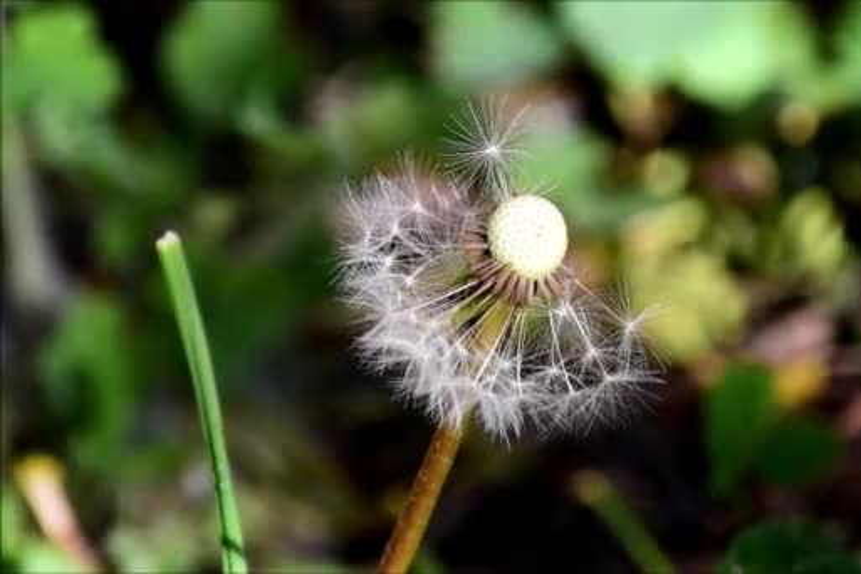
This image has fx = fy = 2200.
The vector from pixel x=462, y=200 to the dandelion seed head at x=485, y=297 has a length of 0.6 inches.
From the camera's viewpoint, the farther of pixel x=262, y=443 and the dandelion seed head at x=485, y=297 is pixel x=262, y=443.
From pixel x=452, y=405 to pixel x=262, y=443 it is 4.4 inches.
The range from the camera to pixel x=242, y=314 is 13.2 inches.
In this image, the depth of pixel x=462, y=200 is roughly 9.5 inches.
